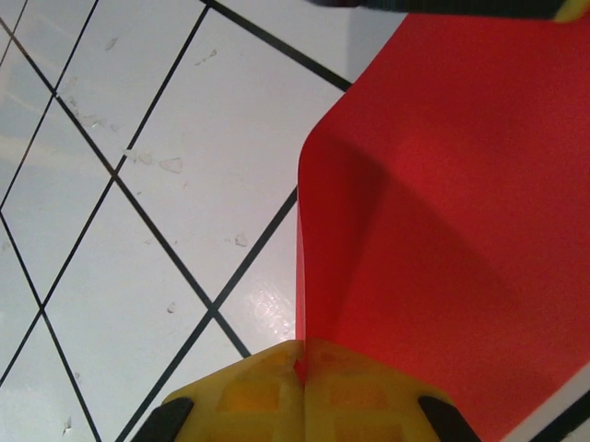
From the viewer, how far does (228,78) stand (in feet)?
0.519

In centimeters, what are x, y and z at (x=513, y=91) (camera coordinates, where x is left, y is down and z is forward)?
(-5.7, -3.5, 9.4)

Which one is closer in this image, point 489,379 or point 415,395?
point 415,395

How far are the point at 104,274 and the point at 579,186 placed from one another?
0.659 feet

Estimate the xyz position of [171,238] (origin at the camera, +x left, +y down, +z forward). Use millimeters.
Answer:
(56, 6, 166)

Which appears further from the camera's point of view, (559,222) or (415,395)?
(559,222)

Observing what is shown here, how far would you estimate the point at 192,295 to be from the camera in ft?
0.512

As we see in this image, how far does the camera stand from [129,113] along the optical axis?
0.194 meters

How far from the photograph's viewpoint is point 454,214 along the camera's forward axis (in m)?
0.099

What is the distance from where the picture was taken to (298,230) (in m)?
0.131

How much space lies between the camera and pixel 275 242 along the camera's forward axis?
13.7 cm

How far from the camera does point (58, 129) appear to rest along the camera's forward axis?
23.3 centimetres

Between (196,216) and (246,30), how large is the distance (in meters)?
0.083

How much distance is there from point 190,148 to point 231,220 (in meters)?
0.043

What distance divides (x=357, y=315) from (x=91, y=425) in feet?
0.527

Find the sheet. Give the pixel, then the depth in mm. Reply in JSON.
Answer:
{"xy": [461, 184], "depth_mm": 99}

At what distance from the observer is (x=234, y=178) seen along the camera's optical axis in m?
0.150

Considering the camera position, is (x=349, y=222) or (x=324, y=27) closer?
(x=349, y=222)
